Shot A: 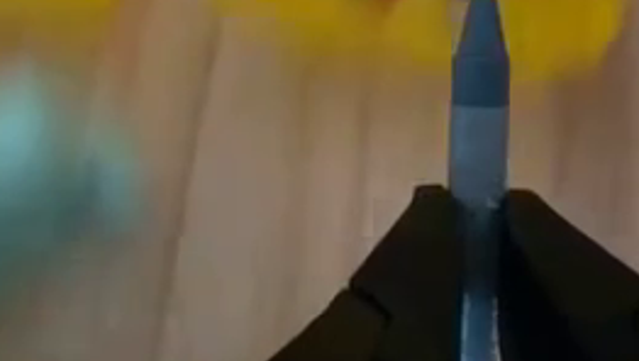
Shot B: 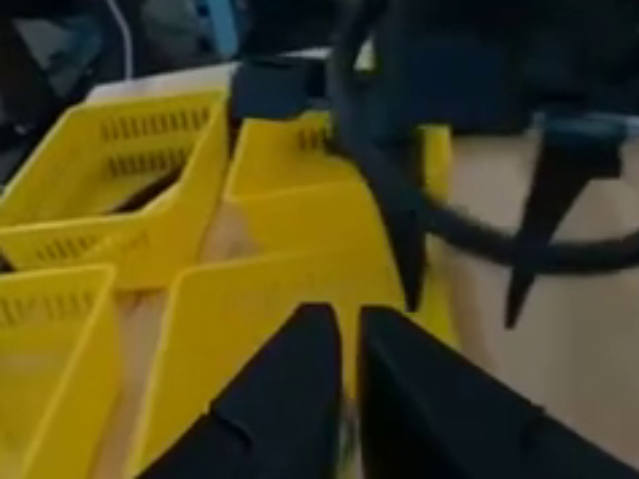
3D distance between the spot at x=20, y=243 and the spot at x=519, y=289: 10.2in
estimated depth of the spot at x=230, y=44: 95.5in
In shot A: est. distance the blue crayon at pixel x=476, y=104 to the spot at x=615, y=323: 1.4in
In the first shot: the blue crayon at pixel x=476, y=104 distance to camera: 3.7in
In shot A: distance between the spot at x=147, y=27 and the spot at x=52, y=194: 2.9in
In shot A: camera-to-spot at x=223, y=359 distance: 9.6in
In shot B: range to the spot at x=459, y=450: 2.8in
